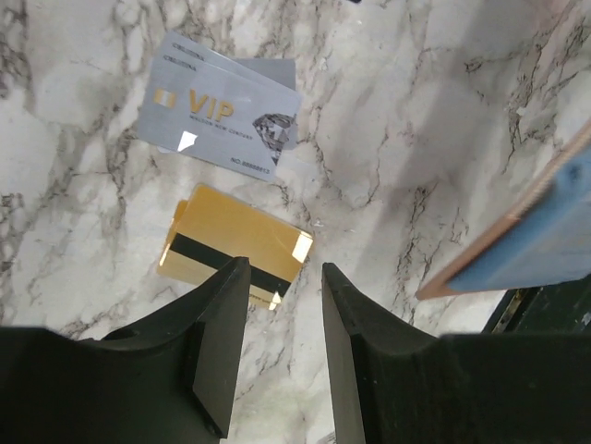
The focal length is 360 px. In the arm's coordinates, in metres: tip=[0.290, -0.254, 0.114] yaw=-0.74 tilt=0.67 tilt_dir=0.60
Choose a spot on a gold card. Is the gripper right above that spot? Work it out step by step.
Gold card: pixel (216, 228)
Spot straight below the gripper: (263, 222)
Gap right in the picture ≈ -0.031 m
Gap up in the picture ≈ -0.003 m
Picture right, in the arm's axes = (cos(yaw), sin(yaw)) = (cos(-0.74), sin(-0.74)) = (0.738, -0.674)
Picture up, in the arm's axes = (-sin(yaw), cos(yaw)) = (0.674, 0.738)
Move = gap right · picture right + gap up · picture up = -0.031 · (0.738, -0.674) + (-0.003) · (0.674, 0.738) = (-0.025, 0.019) m
Goal = tip + move = (0.290, -0.254) + (-0.025, 0.019) = (0.265, -0.235) m
Length of the move = √((-0.025)² + 0.019²) = 0.031 m
Lined up (within 0.02 m)? 0.031 ≥ 0.02, so no
